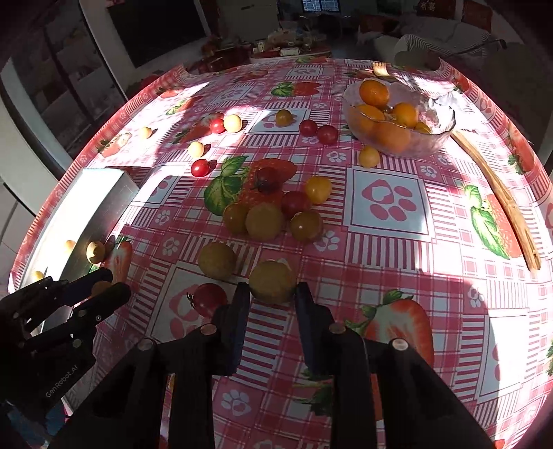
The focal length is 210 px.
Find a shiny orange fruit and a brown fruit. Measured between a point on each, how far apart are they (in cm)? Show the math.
Shiny orange fruit: at (373, 92), depth ≈ 17.1 cm
Brown fruit: at (271, 279), depth ≈ 11.4 cm
Gap in the image plane ≈ 21.0 cm
Depth gap = 17.1 - 11.4 = 5.7 cm
Straight-line distance = √(gap in the image plane² + depth gap²) = √(21.0² + 5.7²) = 21.8 cm
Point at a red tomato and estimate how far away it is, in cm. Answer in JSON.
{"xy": [327, 134], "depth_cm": 18.8}
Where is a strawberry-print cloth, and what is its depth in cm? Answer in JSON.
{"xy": [421, 228], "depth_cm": 13.3}
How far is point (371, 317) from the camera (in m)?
0.112
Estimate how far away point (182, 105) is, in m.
0.380
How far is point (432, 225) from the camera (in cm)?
13.2
